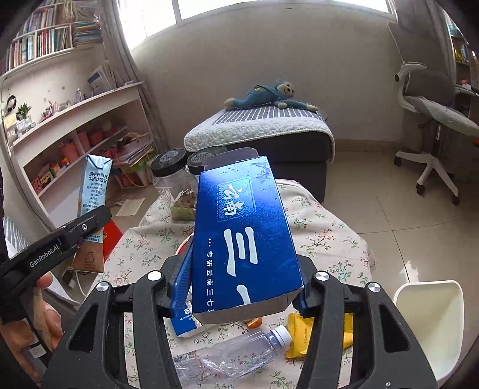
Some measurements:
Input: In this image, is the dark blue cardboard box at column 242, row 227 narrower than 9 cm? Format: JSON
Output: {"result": true}
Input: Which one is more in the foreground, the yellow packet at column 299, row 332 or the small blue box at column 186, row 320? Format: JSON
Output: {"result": "yellow packet"}
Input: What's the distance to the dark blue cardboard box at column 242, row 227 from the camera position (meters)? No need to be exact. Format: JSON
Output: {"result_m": 0.10}
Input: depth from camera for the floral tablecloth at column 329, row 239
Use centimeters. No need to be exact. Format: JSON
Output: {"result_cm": 33}
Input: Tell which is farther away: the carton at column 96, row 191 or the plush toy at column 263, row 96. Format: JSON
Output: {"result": "plush toy"}
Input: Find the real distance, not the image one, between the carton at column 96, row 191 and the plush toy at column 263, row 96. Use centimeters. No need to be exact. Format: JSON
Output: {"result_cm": 85}
